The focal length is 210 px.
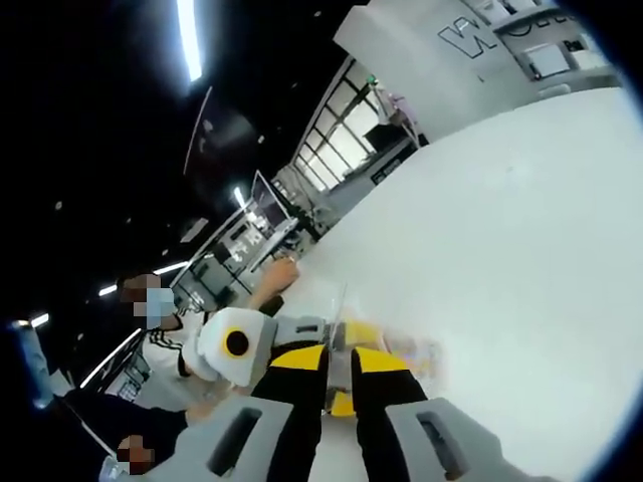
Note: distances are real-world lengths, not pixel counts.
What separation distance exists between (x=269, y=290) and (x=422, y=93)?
8.486 ft

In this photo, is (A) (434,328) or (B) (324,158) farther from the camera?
(B) (324,158)

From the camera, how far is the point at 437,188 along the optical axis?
46.0 cm

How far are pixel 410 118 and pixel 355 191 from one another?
123.5cm

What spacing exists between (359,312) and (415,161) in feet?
2.843

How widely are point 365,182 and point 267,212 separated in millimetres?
1850

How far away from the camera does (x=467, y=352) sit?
134 millimetres

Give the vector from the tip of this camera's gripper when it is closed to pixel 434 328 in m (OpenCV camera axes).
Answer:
(0.089, 0.024, 0.055)

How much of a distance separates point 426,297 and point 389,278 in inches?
3.66

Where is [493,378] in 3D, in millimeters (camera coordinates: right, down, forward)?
(116, 93, 99)

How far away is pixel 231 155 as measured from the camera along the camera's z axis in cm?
71.0

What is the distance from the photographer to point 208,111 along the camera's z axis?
58.9 cm

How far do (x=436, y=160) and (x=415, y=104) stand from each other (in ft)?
6.736

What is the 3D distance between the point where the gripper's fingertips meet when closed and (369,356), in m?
0.034

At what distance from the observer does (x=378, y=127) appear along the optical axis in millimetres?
3018

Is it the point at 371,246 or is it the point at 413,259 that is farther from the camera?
the point at 371,246

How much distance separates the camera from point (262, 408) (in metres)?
0.053

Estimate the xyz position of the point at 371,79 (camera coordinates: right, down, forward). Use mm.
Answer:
(614, -2729, 2593)

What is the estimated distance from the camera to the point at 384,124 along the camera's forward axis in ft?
7.451

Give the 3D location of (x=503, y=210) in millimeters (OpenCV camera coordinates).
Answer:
(238, -54, 223)

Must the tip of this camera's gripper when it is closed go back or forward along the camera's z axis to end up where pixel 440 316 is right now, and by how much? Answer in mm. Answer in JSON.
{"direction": "forward", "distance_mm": 61}

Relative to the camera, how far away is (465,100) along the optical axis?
1553 mm

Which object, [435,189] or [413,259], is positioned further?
[435,189]

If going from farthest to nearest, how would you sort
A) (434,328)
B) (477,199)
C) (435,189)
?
(435,189), (477,199), (434,328)

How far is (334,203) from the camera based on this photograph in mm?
3391

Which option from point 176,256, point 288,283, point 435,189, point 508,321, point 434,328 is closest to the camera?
point 508,321

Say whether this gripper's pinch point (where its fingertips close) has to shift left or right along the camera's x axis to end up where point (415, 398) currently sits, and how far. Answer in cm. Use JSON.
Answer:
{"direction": "right", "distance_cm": 1.9}
